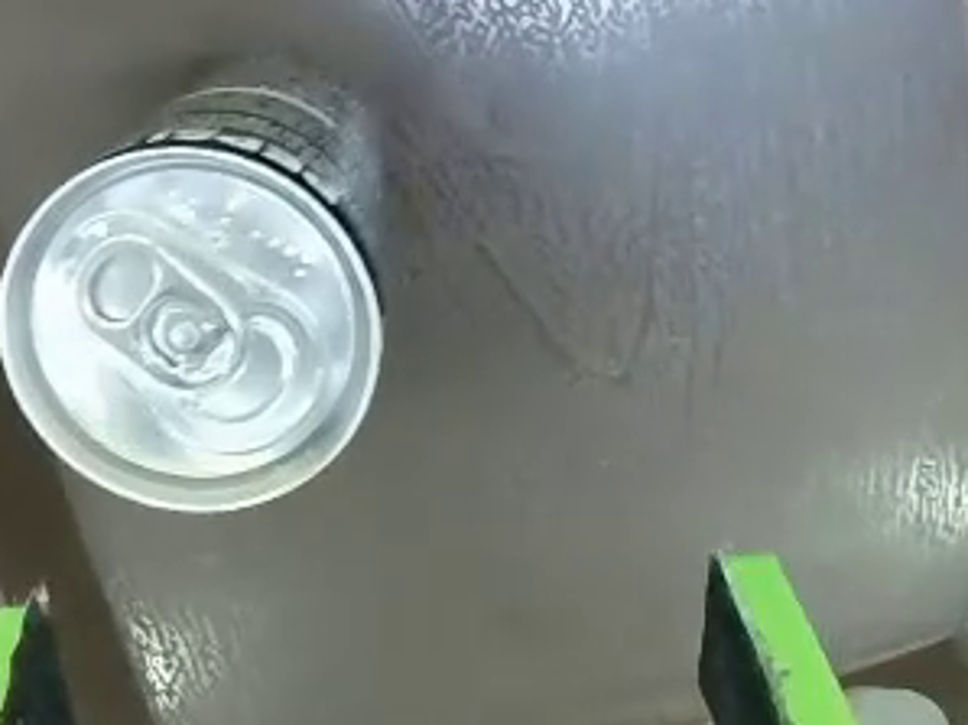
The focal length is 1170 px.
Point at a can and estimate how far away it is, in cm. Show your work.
Position in the image: (190, 303)
Edges: (0, 291), (374, 285)
Size in pixels = √((374 - 0)² + (291 - 285)²) = 374 px
Actual size ≈ 5.1 cm
Distance = focal length · actual size / size in pixels = 1170 · 5.1 / 374 = 16.0 cm
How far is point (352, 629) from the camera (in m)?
0.305
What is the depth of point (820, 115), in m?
0.261
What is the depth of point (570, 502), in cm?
29.3
